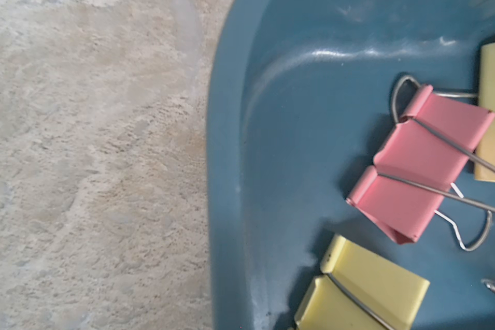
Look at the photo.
Judging from the image, the pink clip near (414, 157) is about 50 millimeters long.
